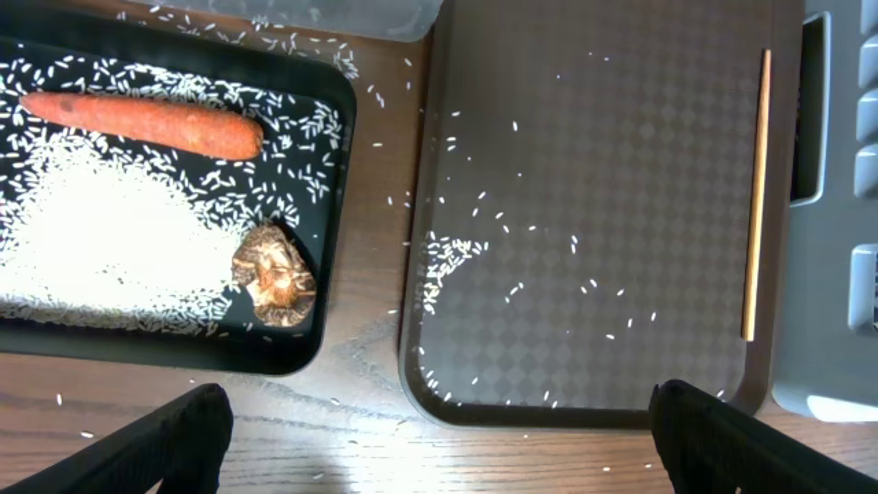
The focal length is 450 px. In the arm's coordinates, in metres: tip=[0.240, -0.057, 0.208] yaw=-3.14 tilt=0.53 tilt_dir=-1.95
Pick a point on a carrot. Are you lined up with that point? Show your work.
Carrot: pixel (214, 132)
Spot straight below the gripper: (373, 305)
Error right in the image ≈ -0.097 m
Error up in the image ≈ 0.105 m
Image right, in the arm's axes = (cos(yaw), sin(yaw)) = (cos(-3.14), sin(-3.14)) = (-1.000, -0.002)
Image up, in the arm's axes = (-sin(yaw), cos(yaw)) = (0.002, -1.000)
Move = error right × image right + error up × image up = -0.097 × (-1.000, -0.002) + 0.105 × (0.002, -1.000) = (0.097, -0.105) m
New position = tip + move = (0.240, -0.057) + (0.097, -0.105) = (0.337, -0.162) m
Distance to move = √(0.097² + (-0.105)²) = 0.143 m
Lined up (within 0.02 m)? 0.143 ≥ 0.02, so no
